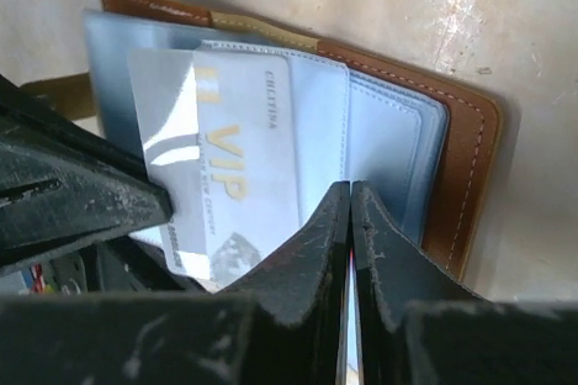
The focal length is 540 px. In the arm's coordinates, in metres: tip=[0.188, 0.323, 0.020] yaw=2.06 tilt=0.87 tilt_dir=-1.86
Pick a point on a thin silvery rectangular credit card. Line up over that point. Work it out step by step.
Thin silvery rectangular credit card: at (212, 95)
Where the gripper would land: (373, 182)
Error right in the picture ≈ -0.045 m
Error up in the picture ≈ 0.023 m
Picture right, in the arm's axes = (cos(yaw), sin(yaw)) = (cos(2.06), sin(2.06)) = (-0.470, 0.883)
Picture up, in the arm's axes = (-sin(yaw), cos(yaw)) = (-0.883, -0.470)
Move = error right * picture right + error up * picture up = -0.045 * (-0.470, 0.883) + 0.023 * (-0.883, -0.470) = (0.001, -0.051) m
New position = tip + move = (0.188, 0.323) + (0.001, -0.051) = (0.189, 0.272) m
Length of the move = sqrt(0.001^2 + (-0.051)^2) = 0.051 m
Lined up before moving (within 0.02 m)? 0.051 >= 0.02, so no
